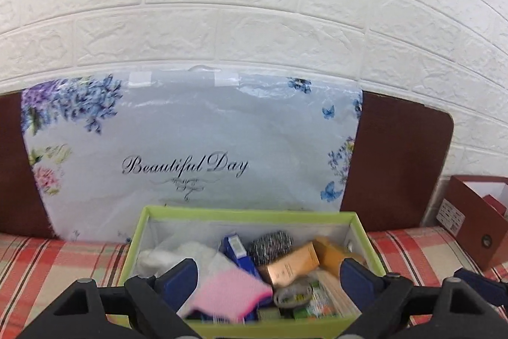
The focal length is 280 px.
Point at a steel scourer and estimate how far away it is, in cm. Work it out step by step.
Location: (270, 242)
Edges: (250, 258), (290, 237)
Span in the image = sqrt((290 - 250)^2 + (258 - 237)^2) = 45 px
Real span: about 5.8 cm
Depth = focal length * real span / span in the image = 280 * 5.8 / 45 = 36.1 cm
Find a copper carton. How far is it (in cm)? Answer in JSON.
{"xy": [293, 268], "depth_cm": 31.4}
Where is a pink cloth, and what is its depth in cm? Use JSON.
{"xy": [231, 291], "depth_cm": 26.4}
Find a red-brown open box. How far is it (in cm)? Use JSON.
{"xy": [496, 218], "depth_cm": 36.2}
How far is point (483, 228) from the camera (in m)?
0.392
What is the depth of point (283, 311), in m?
0.265
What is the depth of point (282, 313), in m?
0.264
